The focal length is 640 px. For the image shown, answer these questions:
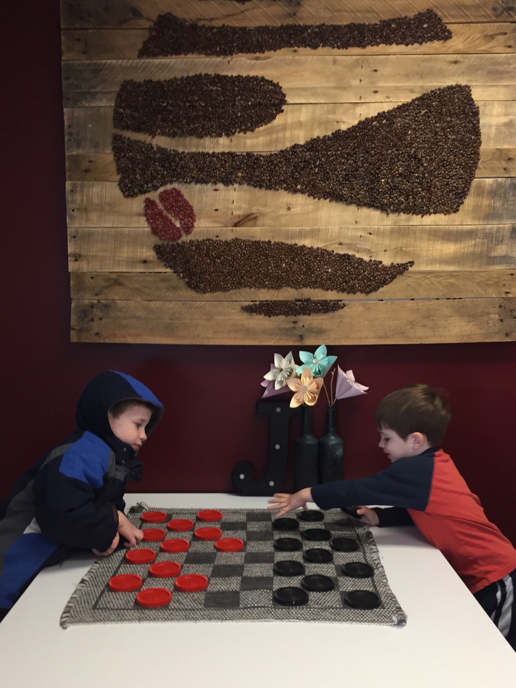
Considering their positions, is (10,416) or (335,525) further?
(10,416)

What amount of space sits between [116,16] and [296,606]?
155 cm

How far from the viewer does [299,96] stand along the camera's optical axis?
173 cm

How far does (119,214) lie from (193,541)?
3.01ft

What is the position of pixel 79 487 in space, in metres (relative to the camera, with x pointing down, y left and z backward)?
(0.28, 0.34, -1.22)

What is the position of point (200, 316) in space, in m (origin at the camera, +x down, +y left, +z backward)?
(-0.08, 0.16, -1.77)

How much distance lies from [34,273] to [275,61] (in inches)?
35.2

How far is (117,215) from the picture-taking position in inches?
69.4

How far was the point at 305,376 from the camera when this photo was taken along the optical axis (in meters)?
1.69

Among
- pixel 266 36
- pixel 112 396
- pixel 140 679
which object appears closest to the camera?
pixel 140 679

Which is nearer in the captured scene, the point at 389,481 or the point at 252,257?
the point at 389,481

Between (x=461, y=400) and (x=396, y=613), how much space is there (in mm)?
917

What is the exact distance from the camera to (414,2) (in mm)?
1712

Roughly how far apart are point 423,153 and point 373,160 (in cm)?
14

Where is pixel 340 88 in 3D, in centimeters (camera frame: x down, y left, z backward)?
(-69, -22, -173)

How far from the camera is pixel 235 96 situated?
173 cm

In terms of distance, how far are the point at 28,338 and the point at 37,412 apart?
0.22 m

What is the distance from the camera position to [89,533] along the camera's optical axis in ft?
3.93

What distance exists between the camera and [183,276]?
1.77 meters

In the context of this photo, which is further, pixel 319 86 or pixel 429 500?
pixel 319 86

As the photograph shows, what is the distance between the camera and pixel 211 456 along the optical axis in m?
1.85

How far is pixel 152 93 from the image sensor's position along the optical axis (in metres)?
1.74

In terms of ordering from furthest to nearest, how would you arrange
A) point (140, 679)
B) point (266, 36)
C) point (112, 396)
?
point (266, 36), point (112, 396), point (140, 679)
